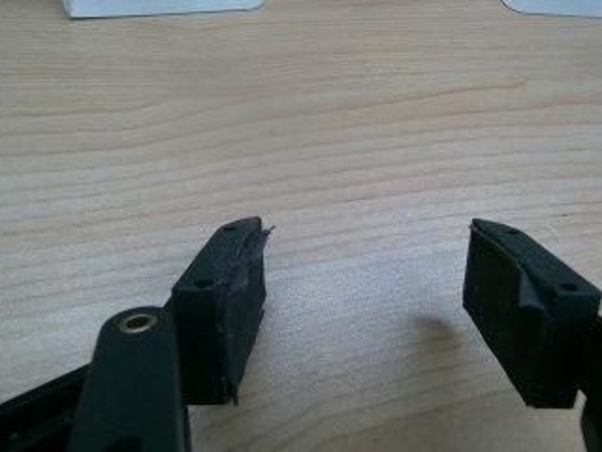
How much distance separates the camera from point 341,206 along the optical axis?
0.130 meters

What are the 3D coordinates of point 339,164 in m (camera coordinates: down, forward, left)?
(-0.021, 0.141, -0.014)

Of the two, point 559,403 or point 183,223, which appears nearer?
point 559,403

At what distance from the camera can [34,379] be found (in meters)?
0.095

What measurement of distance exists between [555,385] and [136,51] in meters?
0.178

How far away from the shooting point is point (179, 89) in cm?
15.6

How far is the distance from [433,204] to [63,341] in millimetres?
112

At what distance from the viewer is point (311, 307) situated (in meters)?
0.109

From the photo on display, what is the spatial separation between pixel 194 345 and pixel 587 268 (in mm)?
121

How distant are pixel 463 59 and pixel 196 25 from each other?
123mm

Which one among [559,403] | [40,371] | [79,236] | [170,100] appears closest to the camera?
[559,403]

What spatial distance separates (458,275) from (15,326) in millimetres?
116

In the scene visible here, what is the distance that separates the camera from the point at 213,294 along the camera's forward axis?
0.221 ft

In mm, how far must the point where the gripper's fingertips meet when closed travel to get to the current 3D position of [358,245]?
9

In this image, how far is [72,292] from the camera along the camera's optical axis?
0.351 feet

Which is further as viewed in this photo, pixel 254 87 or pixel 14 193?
pixel 254 87

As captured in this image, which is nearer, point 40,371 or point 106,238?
point 40,371

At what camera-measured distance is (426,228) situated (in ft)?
0.418

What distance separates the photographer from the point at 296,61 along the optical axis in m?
0.173

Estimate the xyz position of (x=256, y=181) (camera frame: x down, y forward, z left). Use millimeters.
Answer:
(-14, 133, 14)

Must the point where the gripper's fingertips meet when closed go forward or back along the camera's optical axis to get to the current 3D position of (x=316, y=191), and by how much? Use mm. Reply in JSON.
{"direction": "forward", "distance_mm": 20}

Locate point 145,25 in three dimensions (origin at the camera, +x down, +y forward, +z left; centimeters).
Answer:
(-8.6, 17.9, 6.6)

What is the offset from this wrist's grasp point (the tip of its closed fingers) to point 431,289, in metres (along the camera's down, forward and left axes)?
(0.010, 0.003, -0.021)

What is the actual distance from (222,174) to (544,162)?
0.119 m

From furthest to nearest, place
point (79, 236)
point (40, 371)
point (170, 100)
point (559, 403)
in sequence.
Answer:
point (170, 100), point (79, 236), point (40, 371), point (559, 403)

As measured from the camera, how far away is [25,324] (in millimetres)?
102

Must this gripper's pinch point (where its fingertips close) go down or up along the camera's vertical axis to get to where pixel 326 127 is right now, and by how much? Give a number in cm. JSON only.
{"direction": "up", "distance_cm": 4.4}
